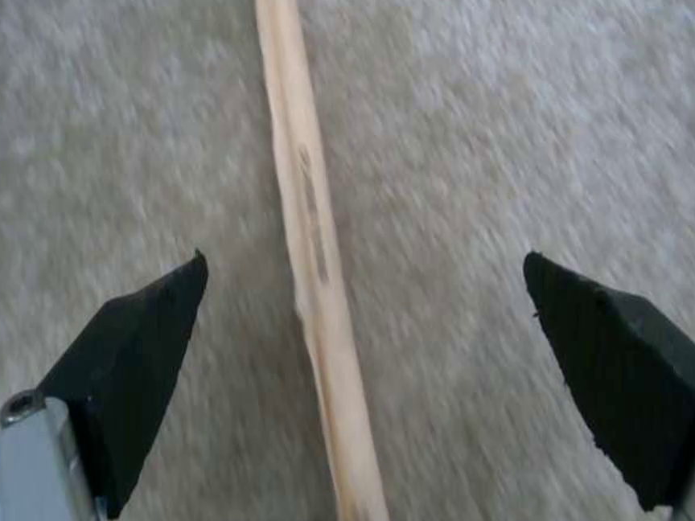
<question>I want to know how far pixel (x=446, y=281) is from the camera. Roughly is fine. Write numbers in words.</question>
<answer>sixteen centimetres</answer>
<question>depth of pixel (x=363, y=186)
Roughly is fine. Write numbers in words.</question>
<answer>seventeen centimetres</answer>
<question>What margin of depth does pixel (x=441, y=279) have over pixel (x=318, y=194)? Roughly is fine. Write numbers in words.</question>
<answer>two centimetres</answer>
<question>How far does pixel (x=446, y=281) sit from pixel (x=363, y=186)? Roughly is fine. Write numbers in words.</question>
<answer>five centimetres</answer>
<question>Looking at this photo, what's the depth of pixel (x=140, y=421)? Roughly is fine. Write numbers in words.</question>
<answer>eight centimetres</answer>
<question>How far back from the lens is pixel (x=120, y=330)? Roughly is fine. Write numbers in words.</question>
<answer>eight centimetres</answer>
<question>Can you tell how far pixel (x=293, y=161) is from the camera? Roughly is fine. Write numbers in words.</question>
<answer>fourteen centimetres</answer>
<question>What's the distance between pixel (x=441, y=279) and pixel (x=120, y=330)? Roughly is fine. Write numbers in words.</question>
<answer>twelve centimetres</answer>
